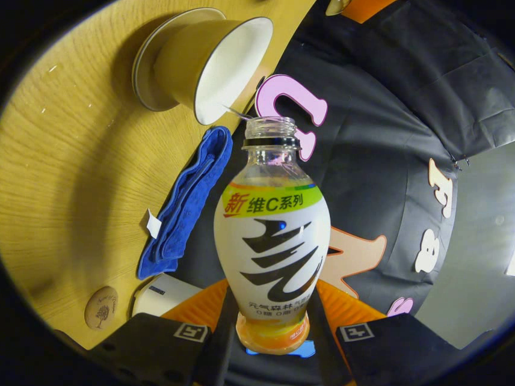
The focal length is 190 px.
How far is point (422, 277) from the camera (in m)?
0.854
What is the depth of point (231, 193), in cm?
9.6
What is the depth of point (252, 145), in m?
0.103
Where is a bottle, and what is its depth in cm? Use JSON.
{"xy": [271, 218], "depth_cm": 8.6}
